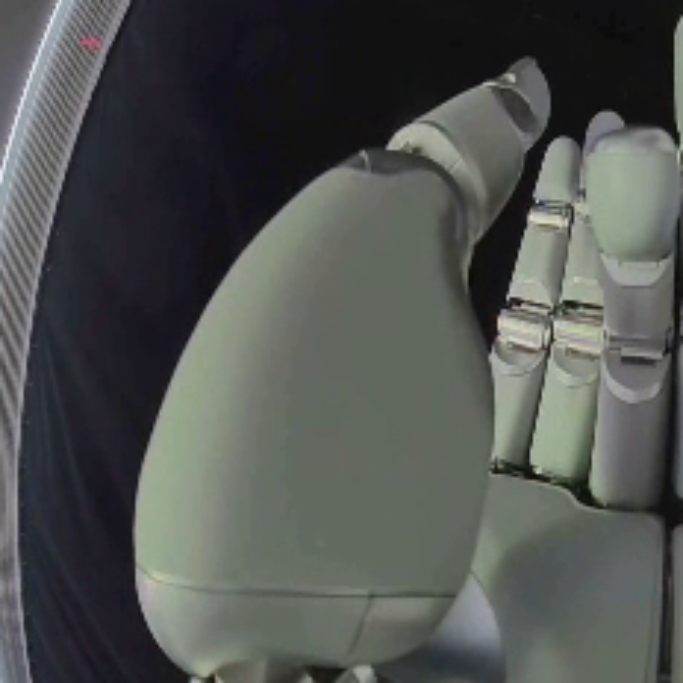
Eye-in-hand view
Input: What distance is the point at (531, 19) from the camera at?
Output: 17.1 in
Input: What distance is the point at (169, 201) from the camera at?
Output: 33.2 in
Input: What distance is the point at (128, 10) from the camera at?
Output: 42.6 in
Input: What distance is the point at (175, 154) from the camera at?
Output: 33.2 in
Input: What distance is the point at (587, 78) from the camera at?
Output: 16.3 in
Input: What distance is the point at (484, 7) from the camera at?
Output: 18.6 in
